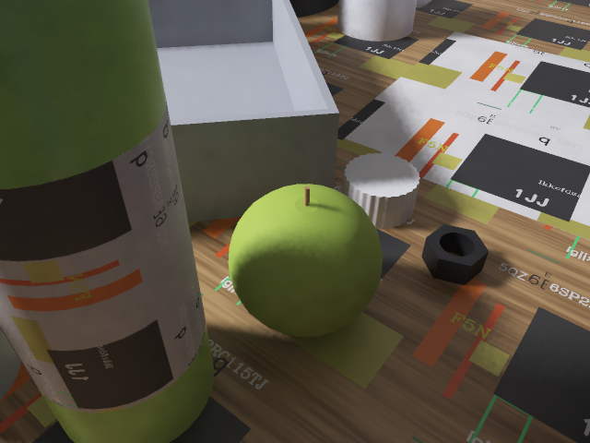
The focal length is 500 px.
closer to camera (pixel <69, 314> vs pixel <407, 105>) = pixel <69, 314>
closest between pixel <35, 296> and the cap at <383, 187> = pixel <35, 296>
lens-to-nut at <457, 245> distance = 12.5 in
